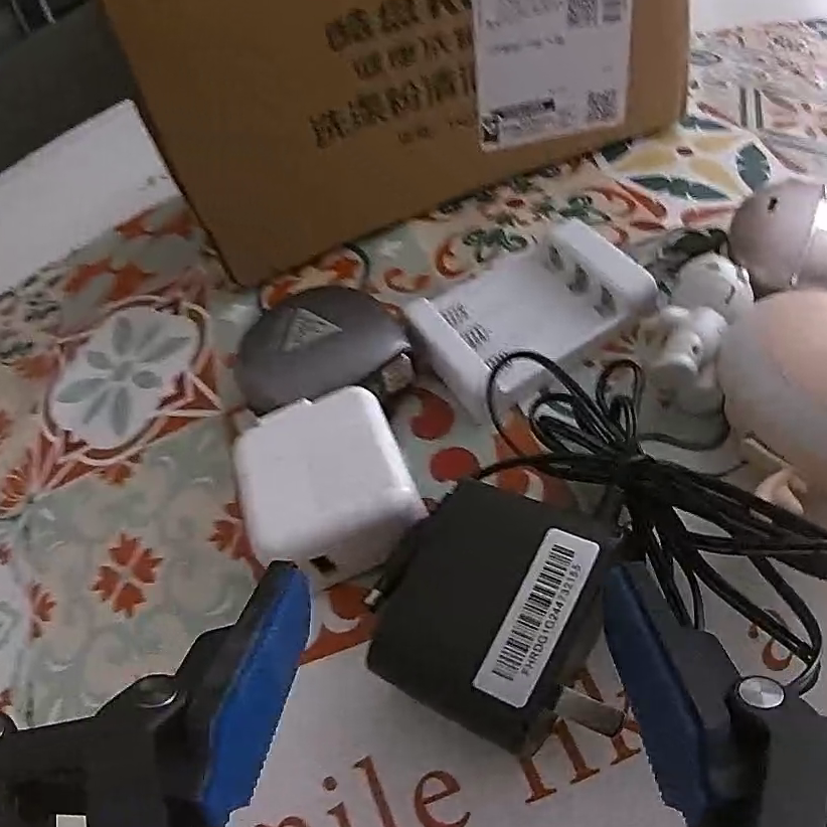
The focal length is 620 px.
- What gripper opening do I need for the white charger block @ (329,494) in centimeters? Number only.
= 4.5
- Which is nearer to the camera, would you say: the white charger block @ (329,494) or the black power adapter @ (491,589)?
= black power adapter
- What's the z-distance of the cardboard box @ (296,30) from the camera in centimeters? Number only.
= 18.0
